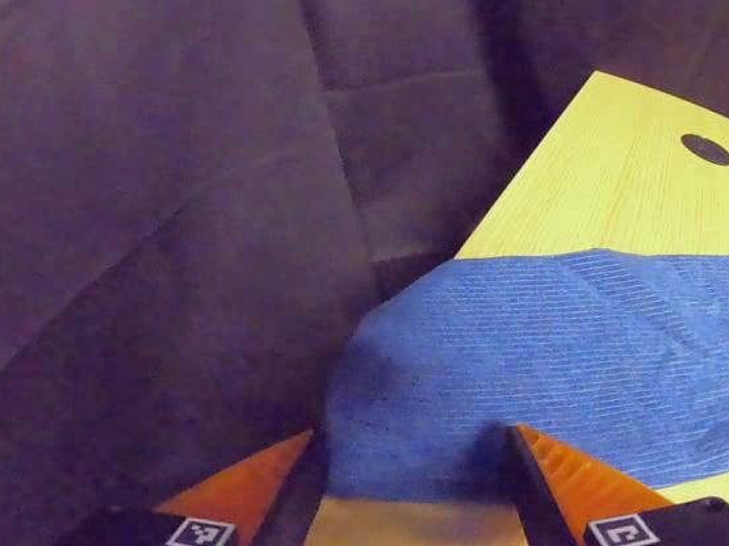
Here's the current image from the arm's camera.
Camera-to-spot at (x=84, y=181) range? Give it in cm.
Maybe 31.5 cm.
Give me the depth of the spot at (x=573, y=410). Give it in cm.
It's roughly 15.2 cm from the lens.
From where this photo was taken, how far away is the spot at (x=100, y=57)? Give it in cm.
The depth is 27.2 cm.
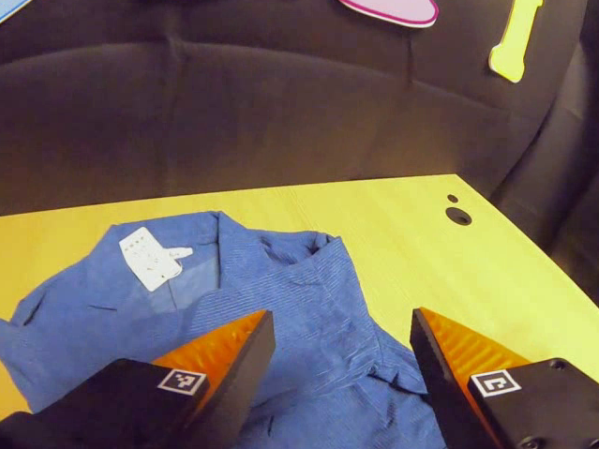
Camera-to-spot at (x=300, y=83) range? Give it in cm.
Maybe 35.2 cm.
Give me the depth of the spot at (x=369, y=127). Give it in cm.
It's roughly 44.9 cm from the lens.
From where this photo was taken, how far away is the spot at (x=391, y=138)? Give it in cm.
The depth is 48.1 cm.
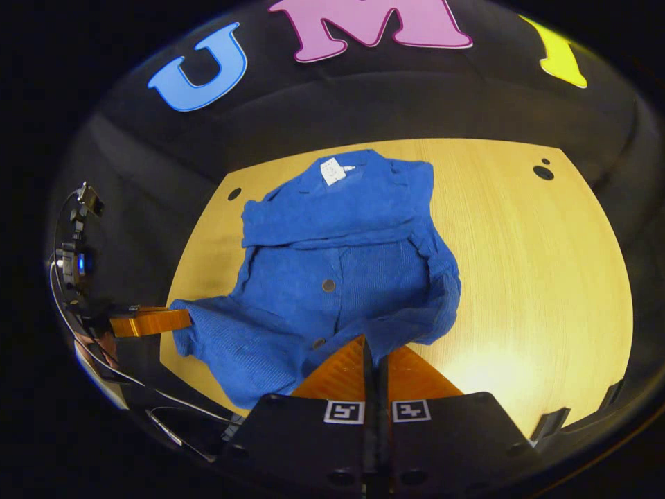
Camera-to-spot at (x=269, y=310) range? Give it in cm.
Maybe 35.8 cm.
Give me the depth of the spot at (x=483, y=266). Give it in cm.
It's roughly 27.4 cm from the lens.
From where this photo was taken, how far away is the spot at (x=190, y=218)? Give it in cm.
The depth is 75.5 cm.
